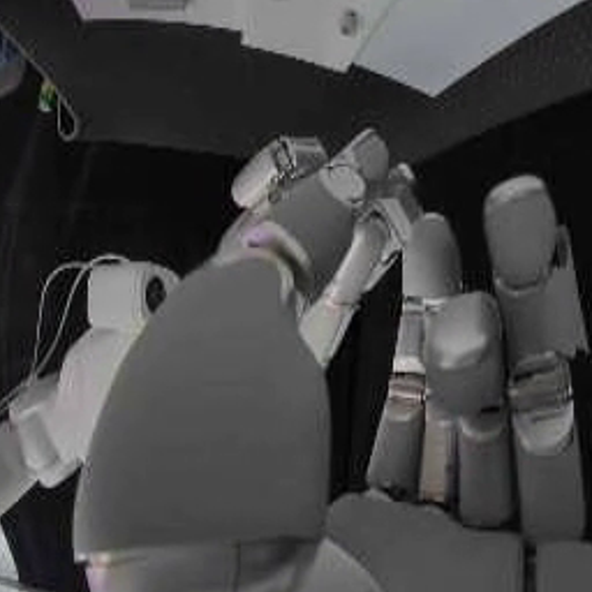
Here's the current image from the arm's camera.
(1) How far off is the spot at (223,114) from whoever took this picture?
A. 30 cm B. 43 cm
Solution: B
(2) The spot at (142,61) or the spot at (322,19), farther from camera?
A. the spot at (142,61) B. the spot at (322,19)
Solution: A
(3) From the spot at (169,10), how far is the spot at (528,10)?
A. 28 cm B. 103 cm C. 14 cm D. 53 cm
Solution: A
